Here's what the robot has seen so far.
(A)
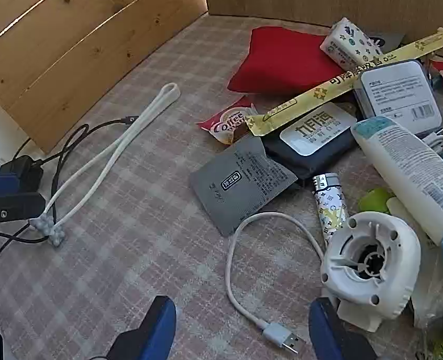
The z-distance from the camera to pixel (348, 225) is 175mm.
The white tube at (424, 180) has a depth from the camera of 169mm.
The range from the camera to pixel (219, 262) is 242mm.
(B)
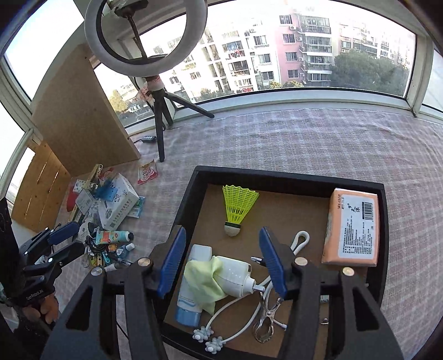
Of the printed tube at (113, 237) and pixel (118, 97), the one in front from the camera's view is the printed tube at (113, 237).
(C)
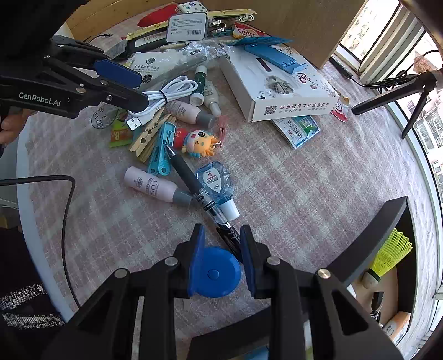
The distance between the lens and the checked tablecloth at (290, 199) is 165mm.
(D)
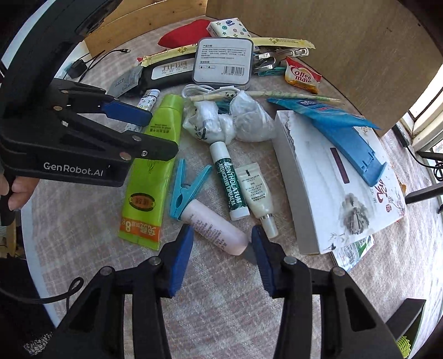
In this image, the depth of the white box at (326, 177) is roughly 106mm.
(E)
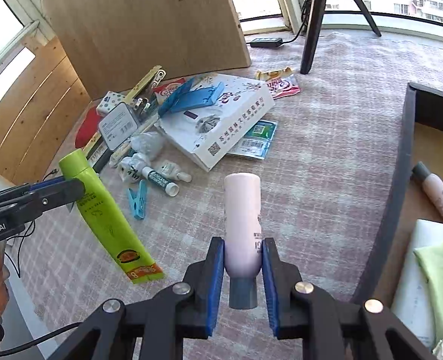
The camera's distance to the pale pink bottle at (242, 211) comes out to 117mm.
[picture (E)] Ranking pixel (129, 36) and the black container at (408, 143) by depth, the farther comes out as pixel (129, 36).
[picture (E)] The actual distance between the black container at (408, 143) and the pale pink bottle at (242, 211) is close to 151mm.
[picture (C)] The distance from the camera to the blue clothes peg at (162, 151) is 147mm.
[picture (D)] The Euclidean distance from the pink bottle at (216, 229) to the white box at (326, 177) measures 89mm.
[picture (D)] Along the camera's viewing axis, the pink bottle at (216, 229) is 121mm out.
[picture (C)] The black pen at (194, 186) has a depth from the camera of 143mm.
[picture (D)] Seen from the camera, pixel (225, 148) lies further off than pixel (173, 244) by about 57mm.
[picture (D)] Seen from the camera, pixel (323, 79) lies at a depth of 199mm.
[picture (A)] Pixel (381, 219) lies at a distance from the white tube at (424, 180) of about 44mm.
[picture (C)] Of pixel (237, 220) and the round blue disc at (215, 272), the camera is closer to the round blue disc at (215, 272).
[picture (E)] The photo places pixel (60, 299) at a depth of 281mm.
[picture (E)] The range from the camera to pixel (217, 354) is 167mm.
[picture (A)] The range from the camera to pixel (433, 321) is 151mm.
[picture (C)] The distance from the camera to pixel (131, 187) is 163mm.
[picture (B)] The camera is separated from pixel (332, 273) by 63mm.
